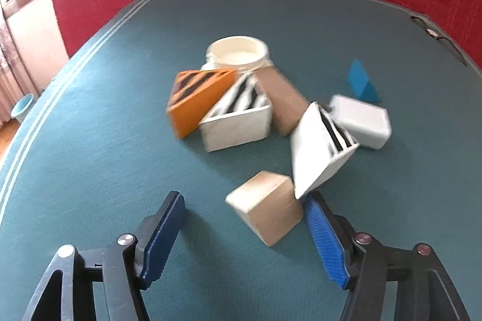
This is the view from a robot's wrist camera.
- If a sideways scanning beam hits the white charger after the orange striped wedge near column 197, row 99, is it travelling toward the right or left?
- right
- If you crop this photo a little at a time from the top edge, which of the white striped prism or the cream lid gets cut off first?
- the cream lid
- In this frame rotated by 180 degrees, is the brown block near column 284, row 102 to the right or left of the white charger?
- right
- If air were blown at the blue wedge near column 362, row 84 from the outside inward toward the photo's middle, which way would the blue wedge near column 362, row 84 be pushed, left or right?
- left
- Advising a photographer using on-camera flash on two matching objects: which risks being underexposed, the blue wedge near column 362, row 84 or the plain wooden block near column 267, row 207?
- the blue wedge
- Suppose the white striped wedge near column 317, row 150 moved straight down the image without any sideways drift. Would it end up in the left half of the frame?
- no
